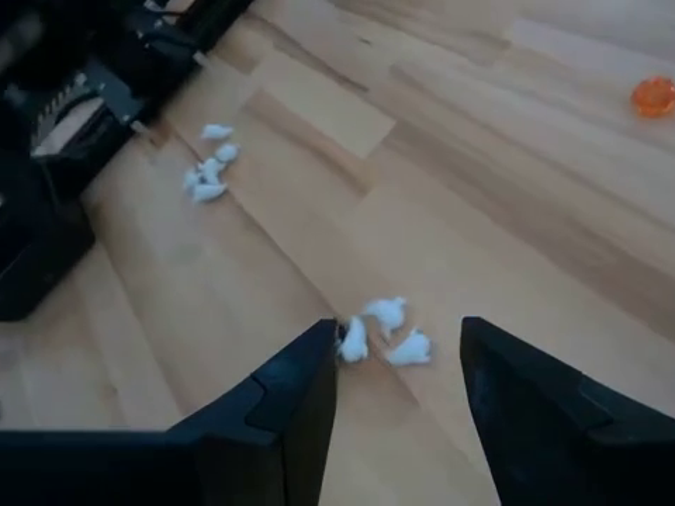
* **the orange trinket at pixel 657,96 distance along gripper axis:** 18.4 cm
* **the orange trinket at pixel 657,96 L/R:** right
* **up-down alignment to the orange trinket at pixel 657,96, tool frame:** 5.0 cm up
